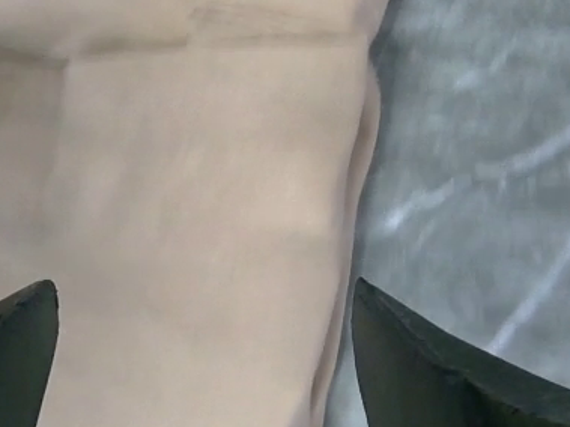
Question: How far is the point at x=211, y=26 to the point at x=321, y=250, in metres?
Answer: about 0.098 m

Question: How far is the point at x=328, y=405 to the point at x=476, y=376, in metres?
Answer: about 0.186 m

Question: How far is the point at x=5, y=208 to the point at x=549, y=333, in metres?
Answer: about 0.254 m

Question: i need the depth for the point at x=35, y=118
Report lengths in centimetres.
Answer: about 27.3 cm

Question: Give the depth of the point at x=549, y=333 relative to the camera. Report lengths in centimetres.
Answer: about 23.1 cm

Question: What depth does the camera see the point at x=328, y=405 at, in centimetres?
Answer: about 26.4 cm

